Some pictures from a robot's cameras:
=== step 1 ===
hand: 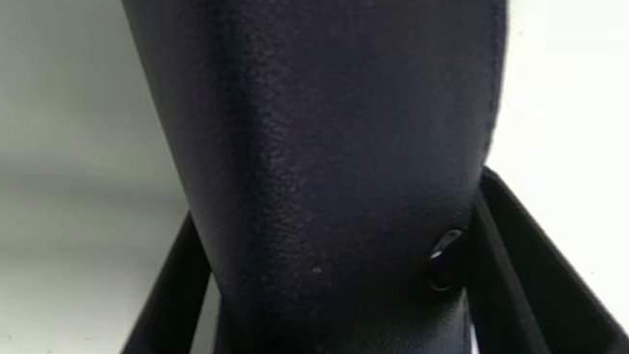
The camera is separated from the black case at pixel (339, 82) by 0.080 m.
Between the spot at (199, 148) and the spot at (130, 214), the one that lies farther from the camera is the spot at (130, 214).
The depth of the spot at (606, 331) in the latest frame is 0.093 m.
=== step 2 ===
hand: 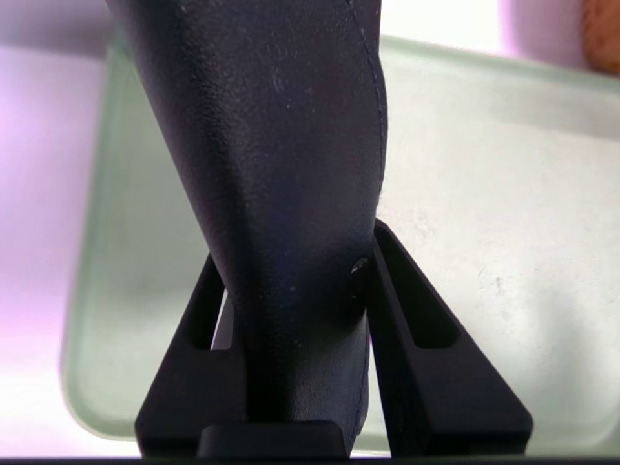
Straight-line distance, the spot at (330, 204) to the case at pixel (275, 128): 0.021 m.
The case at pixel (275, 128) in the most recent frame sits 0.065 m from the camera.
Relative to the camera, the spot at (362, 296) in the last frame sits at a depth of 0.101 m.
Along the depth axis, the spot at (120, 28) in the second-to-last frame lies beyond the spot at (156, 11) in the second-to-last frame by 0.030 m.
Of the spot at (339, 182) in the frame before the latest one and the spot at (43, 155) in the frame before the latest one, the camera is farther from the spot at (43, 155) in the frame before the latest one.
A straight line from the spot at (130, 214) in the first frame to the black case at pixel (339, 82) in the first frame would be 0.053 m long.
